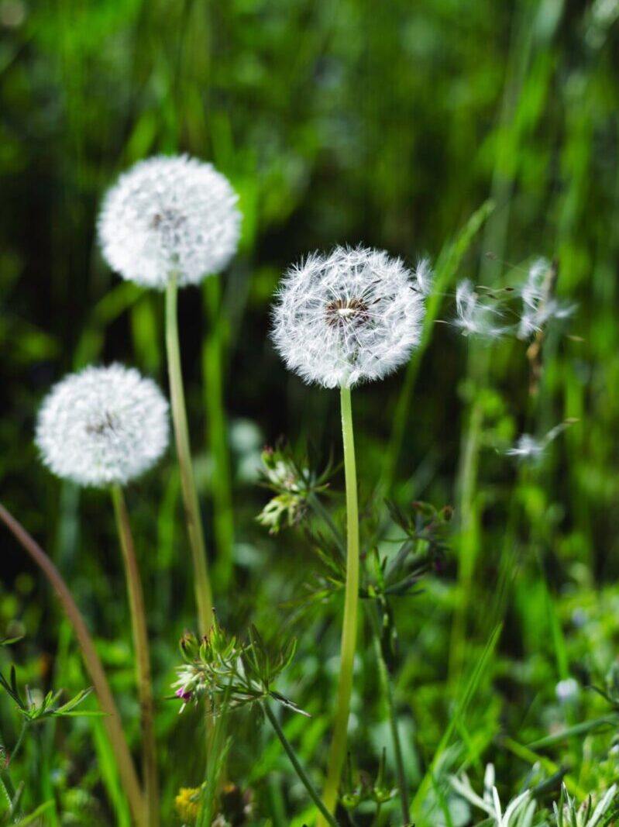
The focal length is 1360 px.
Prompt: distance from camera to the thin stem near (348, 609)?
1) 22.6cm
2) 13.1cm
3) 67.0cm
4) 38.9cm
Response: 4

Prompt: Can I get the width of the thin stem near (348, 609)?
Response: 0.3cm

